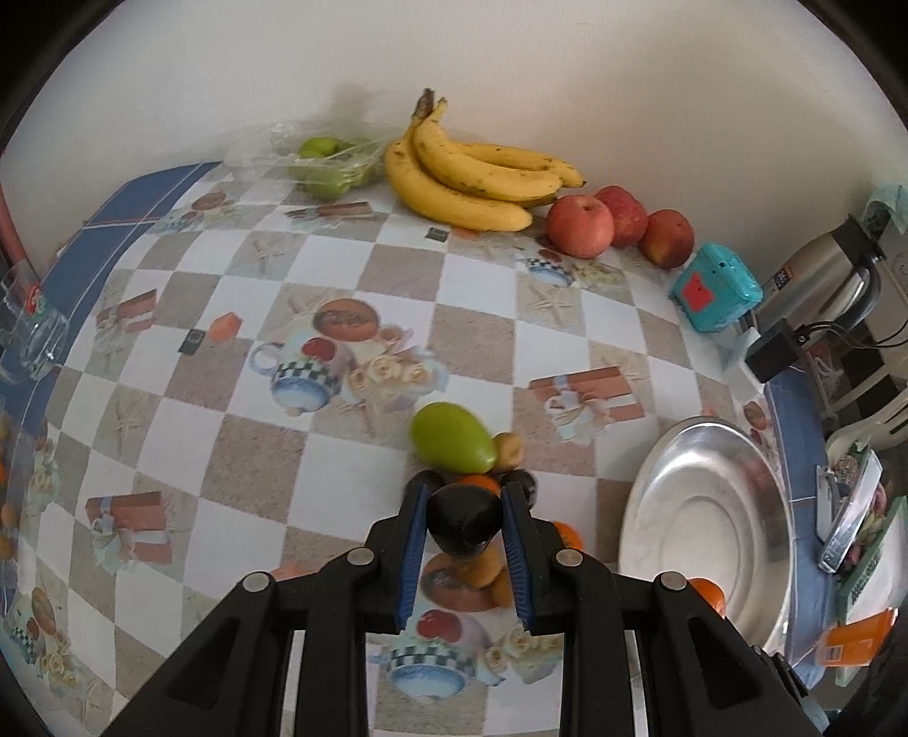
Length of the straight line joining the teal box at pixel column 717, row 287 and the matte green mango at pixel column 452, row 436 in centimeters? No need to be exact.
=> 33 centimeters
Length of the straight line joining the small brown fruit at pixel column 509, row 448 and the bench at pixel column 317, row 477 in centimeters? No need to be exact.
=> 12 centimeters
Would a ruler show the matte green mango at pixel column 452, row 436 as wider than 10 centimeters? Return a boolean.
=> False
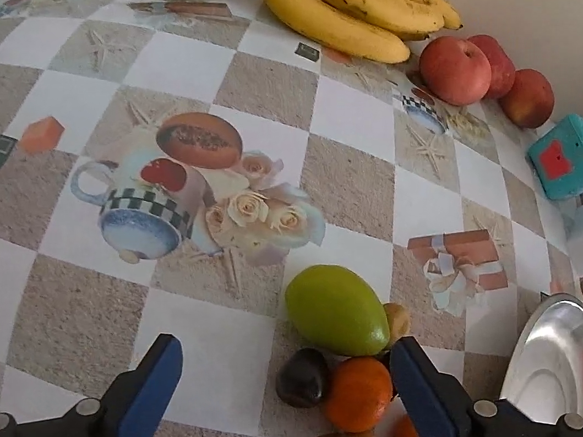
Length of the straight line joining the green mango at pixel column 335, row 316 and the orange at pixel column 357, row 393 in centimeters? No need to be exact.
=> 4 centimeters
Would a ruler show the green mango at pixel column 335, row 316 as wider than 2 centimeters? Return a boolean.
=> True
